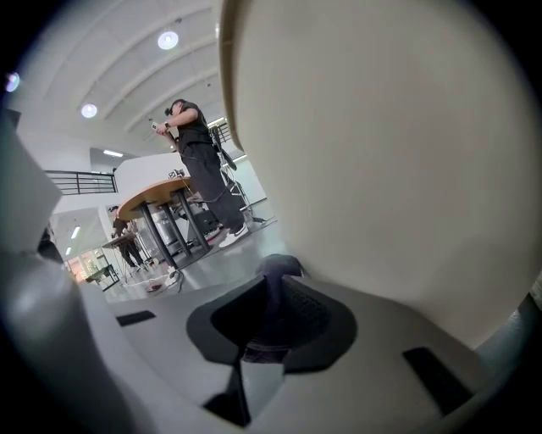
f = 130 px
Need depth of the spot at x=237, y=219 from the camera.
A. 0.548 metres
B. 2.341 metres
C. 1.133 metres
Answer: C
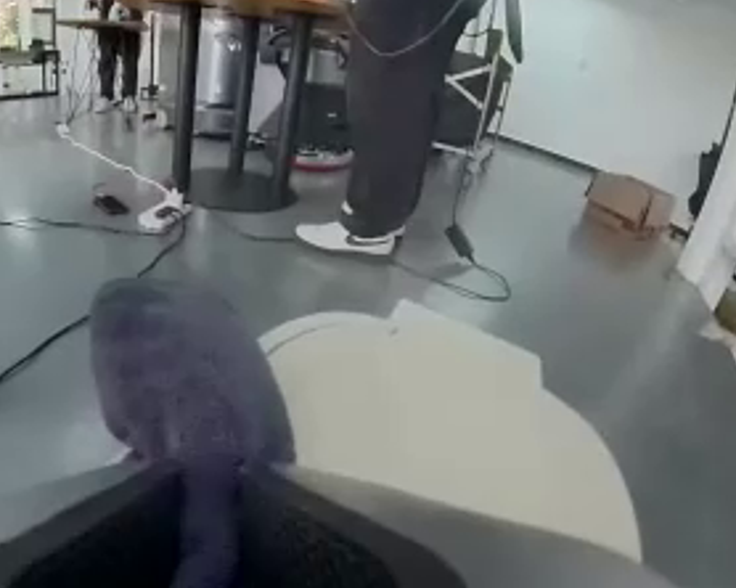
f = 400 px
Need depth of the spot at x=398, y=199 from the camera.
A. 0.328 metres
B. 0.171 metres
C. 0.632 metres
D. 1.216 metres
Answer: D
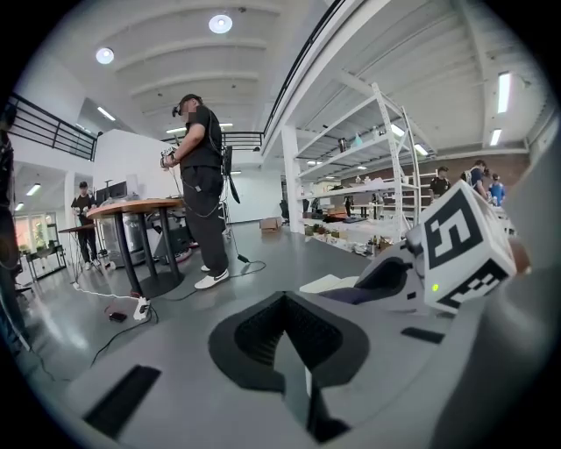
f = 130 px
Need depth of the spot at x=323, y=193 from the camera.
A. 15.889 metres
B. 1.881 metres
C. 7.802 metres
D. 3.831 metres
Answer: B
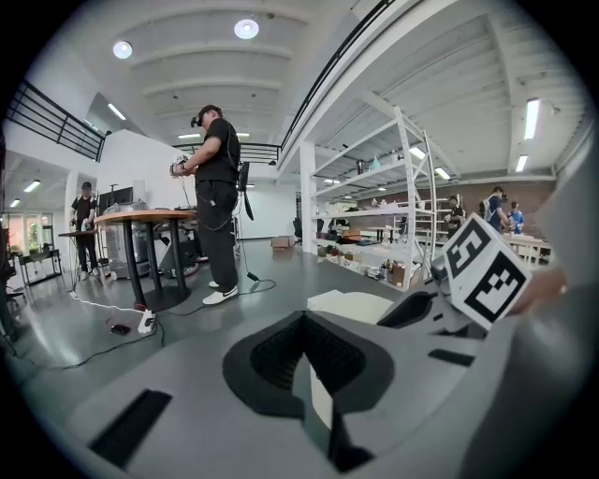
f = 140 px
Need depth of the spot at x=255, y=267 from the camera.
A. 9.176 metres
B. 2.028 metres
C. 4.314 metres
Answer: B
